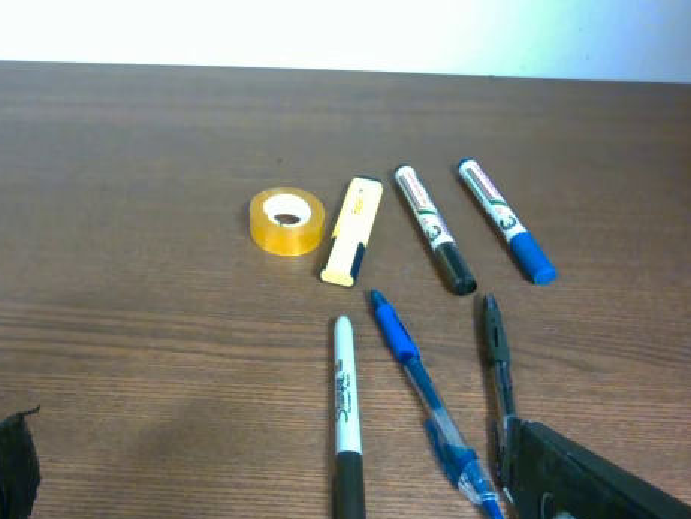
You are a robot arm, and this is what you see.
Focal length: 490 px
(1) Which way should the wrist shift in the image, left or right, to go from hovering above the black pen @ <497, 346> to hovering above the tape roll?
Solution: left
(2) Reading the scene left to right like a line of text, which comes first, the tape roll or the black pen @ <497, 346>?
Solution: the tape roll
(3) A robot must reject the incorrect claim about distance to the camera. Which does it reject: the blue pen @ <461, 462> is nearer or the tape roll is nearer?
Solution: the tape roll is nearer
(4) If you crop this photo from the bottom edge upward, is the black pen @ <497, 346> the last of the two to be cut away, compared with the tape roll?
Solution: no
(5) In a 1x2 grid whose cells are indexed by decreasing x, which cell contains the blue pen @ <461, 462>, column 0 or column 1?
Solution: column 0
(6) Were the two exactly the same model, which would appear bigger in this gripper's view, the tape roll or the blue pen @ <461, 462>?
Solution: the blue pen
